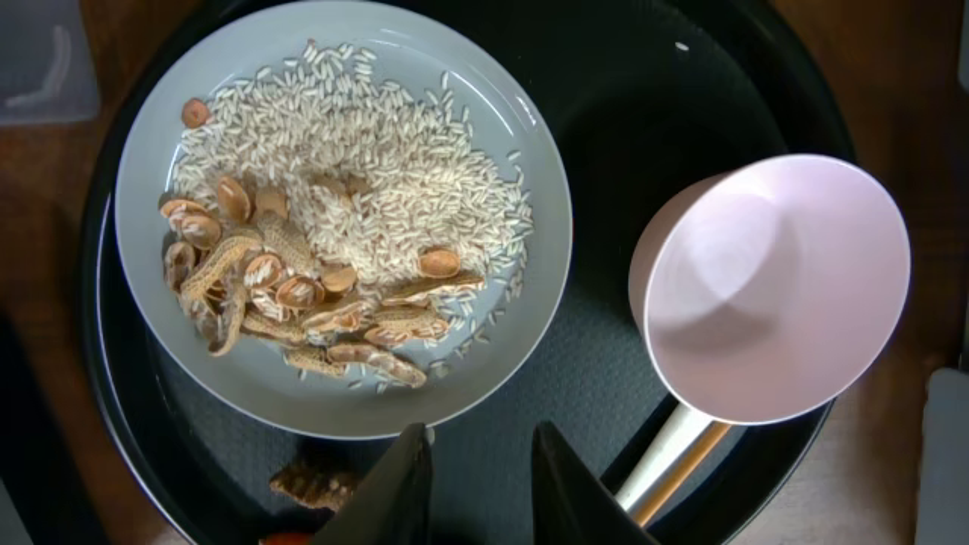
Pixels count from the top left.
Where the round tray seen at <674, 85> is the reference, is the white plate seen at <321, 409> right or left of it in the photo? left
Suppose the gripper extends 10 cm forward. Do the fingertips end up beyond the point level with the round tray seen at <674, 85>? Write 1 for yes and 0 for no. 0
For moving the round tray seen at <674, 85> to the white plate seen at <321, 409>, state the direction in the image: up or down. down
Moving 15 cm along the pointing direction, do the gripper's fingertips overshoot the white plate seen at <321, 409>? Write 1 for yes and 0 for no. 1
